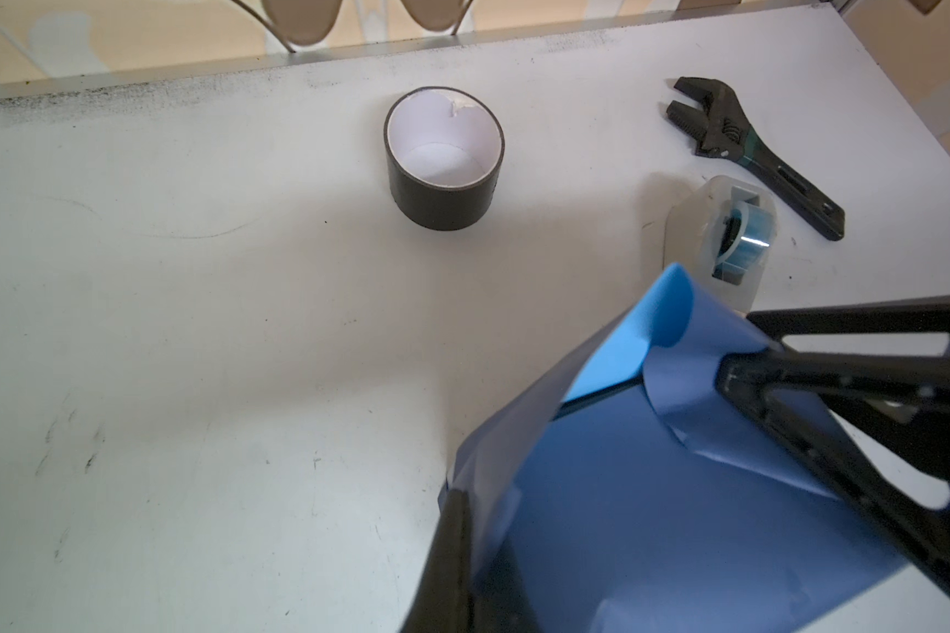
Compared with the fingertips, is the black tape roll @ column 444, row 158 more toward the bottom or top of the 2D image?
top

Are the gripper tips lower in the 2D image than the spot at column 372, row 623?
no

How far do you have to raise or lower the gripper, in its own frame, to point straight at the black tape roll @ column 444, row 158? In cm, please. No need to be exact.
5 cm up

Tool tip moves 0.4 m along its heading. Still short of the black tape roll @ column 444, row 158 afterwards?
no

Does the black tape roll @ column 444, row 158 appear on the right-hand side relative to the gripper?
no

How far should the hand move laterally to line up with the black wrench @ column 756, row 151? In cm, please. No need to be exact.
27 cm right

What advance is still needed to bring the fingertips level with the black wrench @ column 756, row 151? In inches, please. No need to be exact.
12 in

